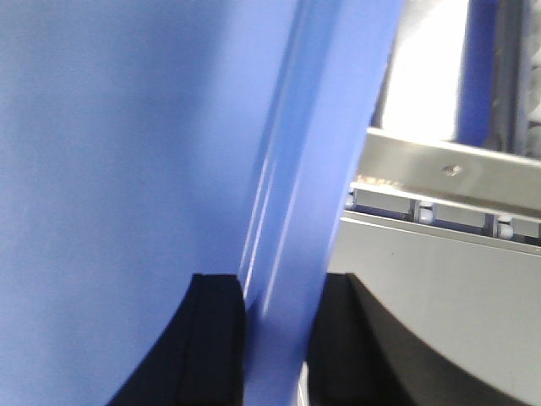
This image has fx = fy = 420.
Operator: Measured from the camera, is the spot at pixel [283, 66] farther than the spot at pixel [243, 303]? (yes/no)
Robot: yes
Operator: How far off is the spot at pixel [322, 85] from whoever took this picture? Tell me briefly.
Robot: The spot at pixel [322, 85] sits about 99 millimeters away.
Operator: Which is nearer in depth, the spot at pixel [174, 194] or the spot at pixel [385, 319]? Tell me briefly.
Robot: The spot at pixel [385, 319] is nearer.
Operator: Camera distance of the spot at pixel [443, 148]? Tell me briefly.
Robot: 203 millimeters or so.
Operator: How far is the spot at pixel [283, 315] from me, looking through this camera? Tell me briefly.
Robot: It's about 94 millimeters away.
